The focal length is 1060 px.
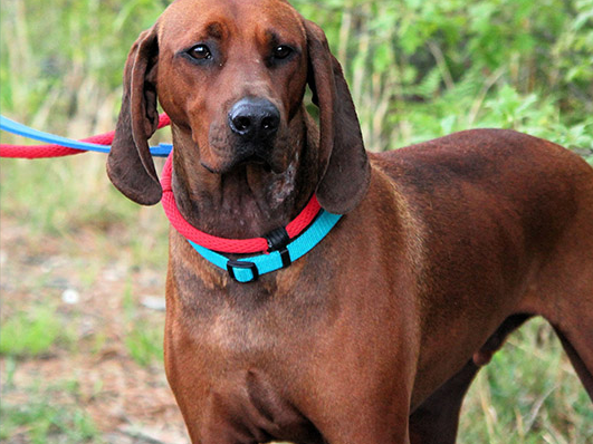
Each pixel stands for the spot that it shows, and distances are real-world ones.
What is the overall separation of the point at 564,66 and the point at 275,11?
339 cm

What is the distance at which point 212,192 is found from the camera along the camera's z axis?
9.63ft

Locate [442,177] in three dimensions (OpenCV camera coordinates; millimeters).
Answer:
(482, -145, 3488)

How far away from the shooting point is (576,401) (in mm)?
4912

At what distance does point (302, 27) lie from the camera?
9.38 ft

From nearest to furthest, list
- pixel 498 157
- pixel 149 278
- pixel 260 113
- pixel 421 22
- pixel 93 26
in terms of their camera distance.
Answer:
pixel 260 113, pixel 498 157, pixel 421 22, pixel 149 278, pixel 93 26

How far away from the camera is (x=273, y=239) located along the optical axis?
289 centimetres

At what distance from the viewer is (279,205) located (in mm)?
2932

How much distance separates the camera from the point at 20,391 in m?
5.41

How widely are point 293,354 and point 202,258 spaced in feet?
1.25

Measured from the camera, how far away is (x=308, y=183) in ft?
9.71

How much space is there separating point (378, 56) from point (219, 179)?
3150mm

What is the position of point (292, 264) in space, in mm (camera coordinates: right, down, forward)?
(-12, 117, 2902)

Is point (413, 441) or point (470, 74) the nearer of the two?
point (413, 441)

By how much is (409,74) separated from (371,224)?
3523 millimetres

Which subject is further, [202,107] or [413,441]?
[413,441]

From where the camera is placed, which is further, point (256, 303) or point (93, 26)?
point (93, 26)

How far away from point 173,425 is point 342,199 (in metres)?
2.68

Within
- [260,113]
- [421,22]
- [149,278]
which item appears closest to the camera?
[260,113]

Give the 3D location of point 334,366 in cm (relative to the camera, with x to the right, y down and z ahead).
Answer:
(10, 39, 283)

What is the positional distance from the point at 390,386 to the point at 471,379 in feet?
4.34

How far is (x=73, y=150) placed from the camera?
3434 millimetres

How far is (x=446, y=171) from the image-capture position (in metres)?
3.53
